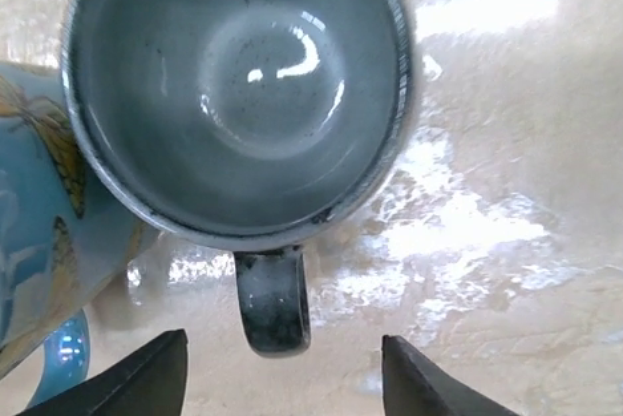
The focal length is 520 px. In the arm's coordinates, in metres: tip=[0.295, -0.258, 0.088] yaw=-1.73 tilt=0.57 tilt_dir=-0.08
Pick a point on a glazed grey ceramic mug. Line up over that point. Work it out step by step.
Glazed grey ceramic mug: at (237, 76)
Going straight down, the gripper lands at: (282, 346)
Gap right in the picture: about -0.024 m
Gap up in the picture: about 0.077 m
Picture right, in the arm's axes = (cos(yaw), sin(yaw)) = (cos(-1.73), sin(-1.73)) = (-0.159, -0.987)
Picture up, in the arm's axes = (-sin(yaw), cos(yaw)) = (0.987, -0.159)
Move = gap right * picture right + gap up * picture up = -0.024 * (-0.159, -0.987) + 0.077 * (0.987, -0.159) = (0.080, 0.011) m
Goal = tip + move = (0.295, -0.258) + (0.080, 0.011) = (0.375, -0.247) m
Length of the move = sqrt(0.080^2 + 0.011^2) = 0.081 m
Lined up already (within 0.02 m)? 0.081 >= 0.02, so no
